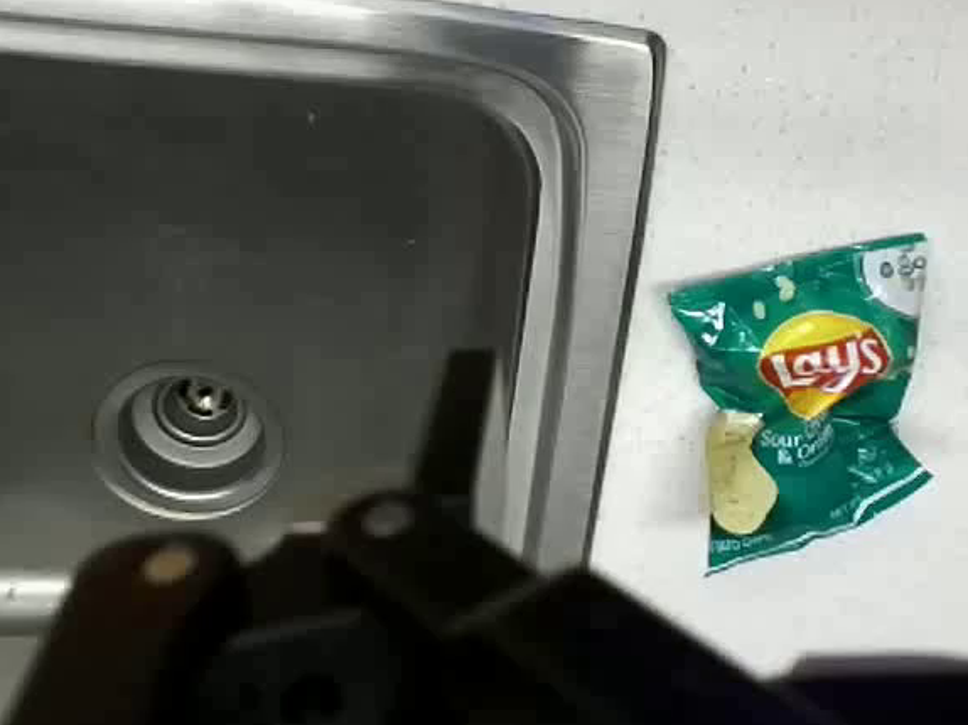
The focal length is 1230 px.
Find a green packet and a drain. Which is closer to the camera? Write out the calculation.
Green packet: at (803, 326), depth: about 57.0 cm
Drain: at (189, 439), depth: about 78.4 cm
Depths: 57.0 < 78.4
Closer to the camera: green packet
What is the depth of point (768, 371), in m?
0.576
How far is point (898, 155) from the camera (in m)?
0.571
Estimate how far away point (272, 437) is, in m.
0.760
